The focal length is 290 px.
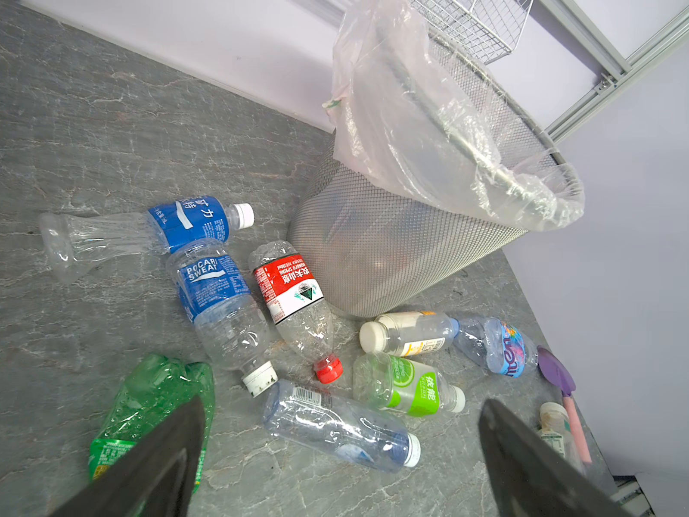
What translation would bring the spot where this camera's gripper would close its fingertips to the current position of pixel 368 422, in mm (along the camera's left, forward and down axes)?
(-30, 221, 114)

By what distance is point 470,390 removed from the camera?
49.2 centimetres

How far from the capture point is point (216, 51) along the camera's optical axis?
53.0 centimetres

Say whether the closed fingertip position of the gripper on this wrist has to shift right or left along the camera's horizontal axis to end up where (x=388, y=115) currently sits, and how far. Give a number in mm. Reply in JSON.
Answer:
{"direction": "right", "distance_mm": 36}

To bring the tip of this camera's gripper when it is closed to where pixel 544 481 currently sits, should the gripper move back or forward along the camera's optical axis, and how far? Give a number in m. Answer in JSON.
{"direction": "back", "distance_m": 0.027}

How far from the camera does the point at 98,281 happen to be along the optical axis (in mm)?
290

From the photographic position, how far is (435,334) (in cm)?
43.0

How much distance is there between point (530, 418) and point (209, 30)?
0.864 metres

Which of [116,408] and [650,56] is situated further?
[650,56]

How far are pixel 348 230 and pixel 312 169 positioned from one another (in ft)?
0.900

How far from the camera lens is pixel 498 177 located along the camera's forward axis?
201 millimetres

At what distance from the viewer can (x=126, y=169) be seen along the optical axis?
14.27 inches

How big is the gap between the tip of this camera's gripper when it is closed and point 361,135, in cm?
20.7

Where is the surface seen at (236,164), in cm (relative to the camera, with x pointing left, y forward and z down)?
(17.7, 46.7, -14.4)

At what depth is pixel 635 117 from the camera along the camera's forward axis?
0.679 metres

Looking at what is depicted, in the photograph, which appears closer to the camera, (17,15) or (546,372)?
(17,15)

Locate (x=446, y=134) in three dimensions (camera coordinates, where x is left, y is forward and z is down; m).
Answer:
(-0.068, 0.198, -0.078)

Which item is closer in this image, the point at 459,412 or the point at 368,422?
the point at 368,422

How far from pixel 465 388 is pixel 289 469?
1.041 ft

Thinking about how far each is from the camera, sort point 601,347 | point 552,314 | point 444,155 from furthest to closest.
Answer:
point 552,314, point 601,347, point 444,155

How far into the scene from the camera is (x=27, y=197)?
0.959 feet

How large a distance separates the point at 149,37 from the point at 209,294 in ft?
1.627

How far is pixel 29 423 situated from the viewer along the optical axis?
8.74 inches

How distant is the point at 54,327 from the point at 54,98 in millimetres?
293

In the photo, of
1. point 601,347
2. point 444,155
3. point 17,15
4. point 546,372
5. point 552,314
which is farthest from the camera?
point 552,314

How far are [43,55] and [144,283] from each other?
1.154 ft

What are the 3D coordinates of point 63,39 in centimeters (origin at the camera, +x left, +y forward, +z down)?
(41.6, 40.9, -30.3)
